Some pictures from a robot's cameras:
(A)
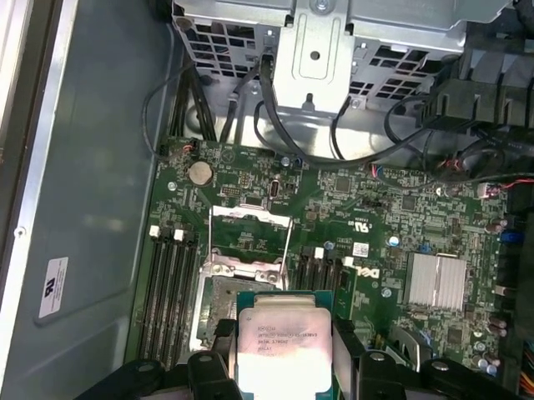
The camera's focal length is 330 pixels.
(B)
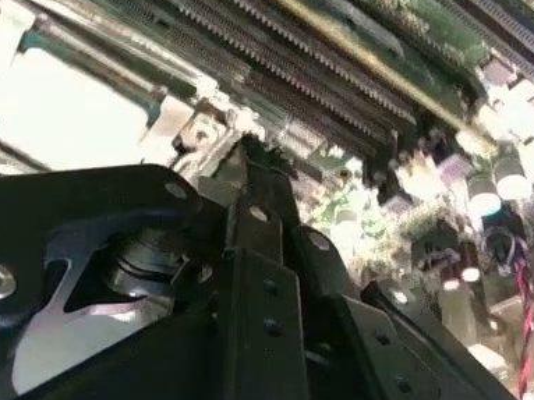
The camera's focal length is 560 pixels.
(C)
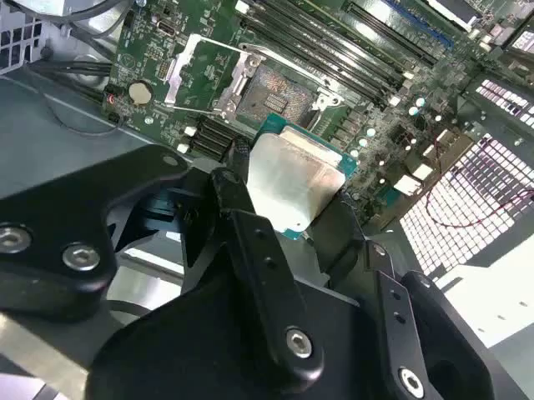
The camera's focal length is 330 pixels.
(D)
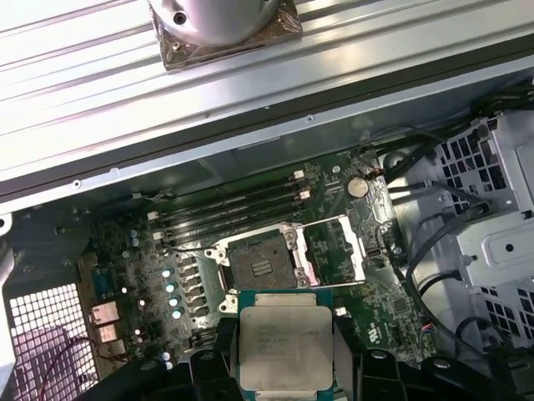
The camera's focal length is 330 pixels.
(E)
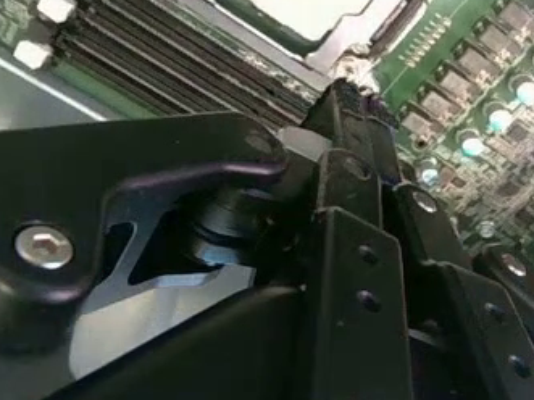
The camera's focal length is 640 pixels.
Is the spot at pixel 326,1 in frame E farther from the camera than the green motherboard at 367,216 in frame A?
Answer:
Nope.
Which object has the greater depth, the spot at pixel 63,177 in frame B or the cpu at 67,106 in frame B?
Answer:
The cpu at 67,106 in frame B.
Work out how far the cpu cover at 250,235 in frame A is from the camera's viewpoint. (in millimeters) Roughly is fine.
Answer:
284 millimetres.
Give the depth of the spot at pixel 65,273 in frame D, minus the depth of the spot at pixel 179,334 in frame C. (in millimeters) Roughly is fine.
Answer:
222 millimetres.
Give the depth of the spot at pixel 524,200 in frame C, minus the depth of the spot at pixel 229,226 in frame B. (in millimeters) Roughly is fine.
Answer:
111 millimetres.
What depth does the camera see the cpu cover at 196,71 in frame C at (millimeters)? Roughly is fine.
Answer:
292 millimetres.
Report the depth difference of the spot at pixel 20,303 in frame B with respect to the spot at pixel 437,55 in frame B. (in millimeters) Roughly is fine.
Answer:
-74 millimetres.
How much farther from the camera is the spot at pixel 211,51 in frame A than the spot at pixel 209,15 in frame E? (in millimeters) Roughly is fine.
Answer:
39 millimetres.
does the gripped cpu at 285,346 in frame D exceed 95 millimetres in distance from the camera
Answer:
Yep.
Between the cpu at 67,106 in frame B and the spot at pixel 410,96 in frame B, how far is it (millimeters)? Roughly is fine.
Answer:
95 millimetres.
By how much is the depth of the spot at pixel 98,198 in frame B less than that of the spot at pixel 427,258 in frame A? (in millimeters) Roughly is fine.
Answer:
179 millimetres.
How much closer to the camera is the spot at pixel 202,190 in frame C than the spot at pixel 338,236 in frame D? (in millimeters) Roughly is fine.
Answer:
224 millimetres.
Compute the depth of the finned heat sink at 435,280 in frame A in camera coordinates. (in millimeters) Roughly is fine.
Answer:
269 millimetres.
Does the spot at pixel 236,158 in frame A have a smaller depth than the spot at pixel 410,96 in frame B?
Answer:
Nope.
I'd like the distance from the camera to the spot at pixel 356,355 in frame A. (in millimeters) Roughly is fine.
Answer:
116 millimetres.
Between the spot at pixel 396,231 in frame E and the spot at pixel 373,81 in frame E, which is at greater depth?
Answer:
The spot at pixel 373,81 in frame E.
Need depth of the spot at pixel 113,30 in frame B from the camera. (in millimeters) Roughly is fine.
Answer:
143 millimetres.
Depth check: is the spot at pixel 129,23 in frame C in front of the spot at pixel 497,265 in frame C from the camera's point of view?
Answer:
Nope.
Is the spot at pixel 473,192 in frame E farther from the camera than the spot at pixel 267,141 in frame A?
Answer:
Nope.
